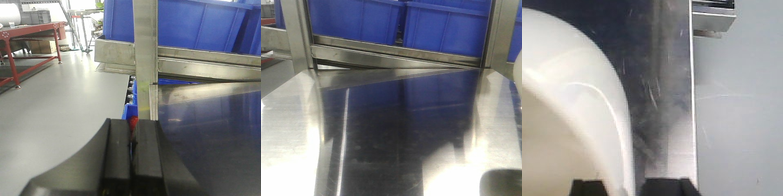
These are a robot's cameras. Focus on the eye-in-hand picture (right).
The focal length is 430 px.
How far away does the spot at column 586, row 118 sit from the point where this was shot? About 9.6 cm.
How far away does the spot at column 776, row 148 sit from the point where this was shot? About 109.9 cm.
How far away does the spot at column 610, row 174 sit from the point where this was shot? About 9.3 cm.
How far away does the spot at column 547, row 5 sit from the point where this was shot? About 33.3 cm.
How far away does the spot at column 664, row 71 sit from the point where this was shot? About 32.8 cm.
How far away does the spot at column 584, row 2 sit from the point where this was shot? About 33.7 cm.
